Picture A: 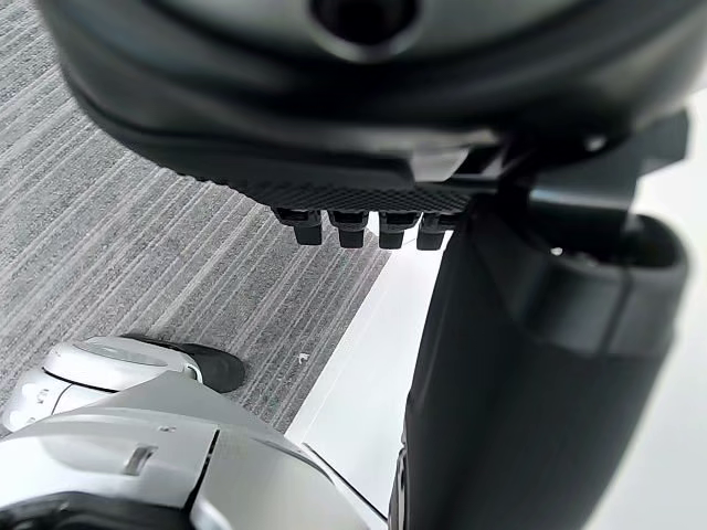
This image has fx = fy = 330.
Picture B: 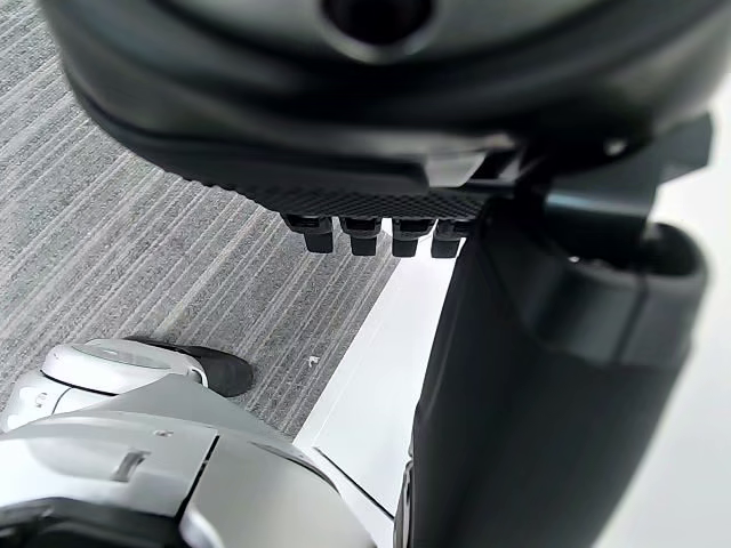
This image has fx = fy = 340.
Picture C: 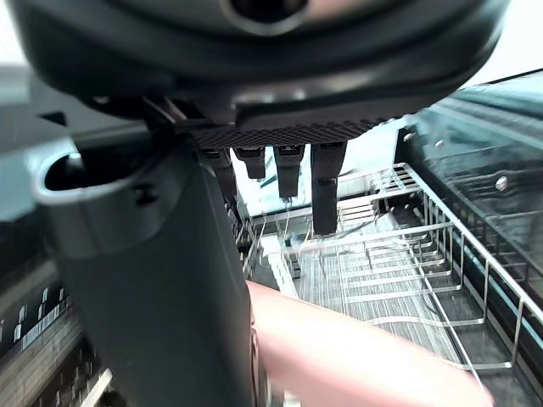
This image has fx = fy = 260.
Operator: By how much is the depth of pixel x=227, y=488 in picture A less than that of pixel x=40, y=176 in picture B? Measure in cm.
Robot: 39.3 cm
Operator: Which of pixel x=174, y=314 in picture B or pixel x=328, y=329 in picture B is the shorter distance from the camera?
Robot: pixel x=174, y=314 in picture B
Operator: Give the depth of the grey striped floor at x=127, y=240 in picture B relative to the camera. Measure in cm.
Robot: 51.5 cm
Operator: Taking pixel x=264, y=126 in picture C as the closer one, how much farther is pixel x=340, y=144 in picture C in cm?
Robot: 4.9 cm
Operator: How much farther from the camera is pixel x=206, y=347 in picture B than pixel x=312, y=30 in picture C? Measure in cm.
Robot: 49.9 cm
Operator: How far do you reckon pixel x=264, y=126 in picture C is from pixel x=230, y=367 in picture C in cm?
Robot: 6.7 cm
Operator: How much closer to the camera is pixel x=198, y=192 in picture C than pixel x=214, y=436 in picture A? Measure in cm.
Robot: 4.8 cm
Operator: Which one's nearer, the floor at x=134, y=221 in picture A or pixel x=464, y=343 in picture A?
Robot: pixel x=464, y=343 in picture A
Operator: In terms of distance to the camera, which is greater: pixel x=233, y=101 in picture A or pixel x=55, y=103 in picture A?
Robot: pixel x=55, y=103 in picture A
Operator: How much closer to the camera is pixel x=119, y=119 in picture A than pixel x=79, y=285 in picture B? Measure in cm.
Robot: 43.6 cm
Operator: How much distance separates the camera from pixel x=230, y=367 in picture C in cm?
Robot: 7.3 cm
